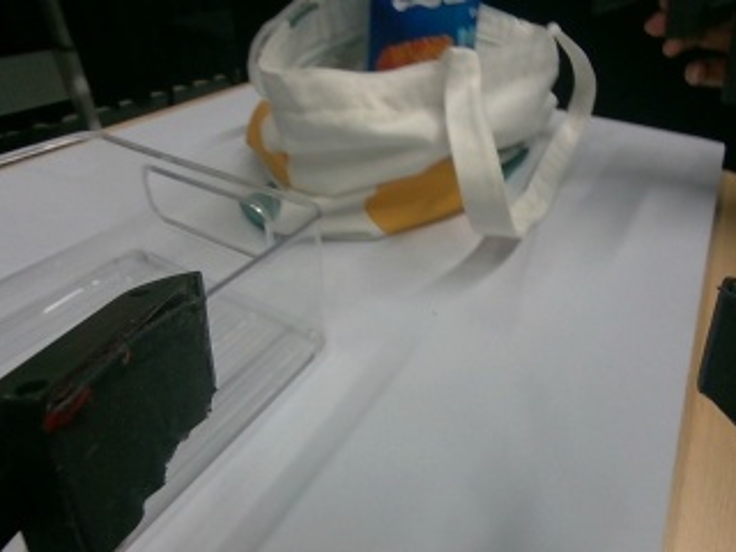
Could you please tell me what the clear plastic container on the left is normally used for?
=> It is normally used for holding and organising items.
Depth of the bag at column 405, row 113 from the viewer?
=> 295 mm.
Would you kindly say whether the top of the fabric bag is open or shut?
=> The top of the fabric bag is open.
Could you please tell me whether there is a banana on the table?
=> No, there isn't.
